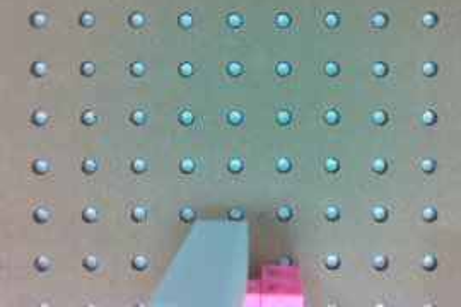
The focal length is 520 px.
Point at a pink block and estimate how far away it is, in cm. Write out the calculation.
Location: (282, 280)
Edges: (262, 285), (301, 285)
Size in the image = 301 − 262 = 39 px
Actual size ≈ 1.8 cm
Distance = focal length × actual size ÷ size in the image = 520 × 1.8 ÷ 39 = 24.0 cm
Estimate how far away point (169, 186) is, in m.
0.273
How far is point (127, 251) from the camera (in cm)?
27.4
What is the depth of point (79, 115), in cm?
27.3
